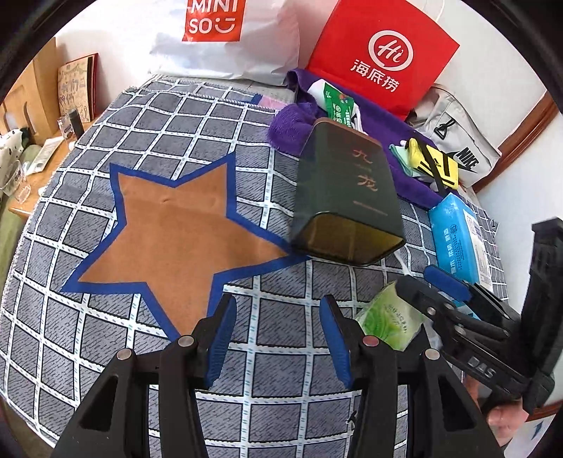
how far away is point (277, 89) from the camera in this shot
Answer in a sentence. Point (277, 89) is at a depth of 294 millimetres.
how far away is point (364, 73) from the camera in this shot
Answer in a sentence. Point (364, 73) is at a depth of 274 millimetres.
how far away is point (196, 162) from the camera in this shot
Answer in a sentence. Point (196, 162) is at a depth of 186 millimetres.
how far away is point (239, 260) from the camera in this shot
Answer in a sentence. Point (239, 260) is at a depth of 160 millimetres.
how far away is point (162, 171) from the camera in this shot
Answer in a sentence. Point (162, 171) is at a depth of 169 millimetres.
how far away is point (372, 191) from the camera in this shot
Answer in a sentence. Point (372, 191) is at a depth of 148 millimetres.
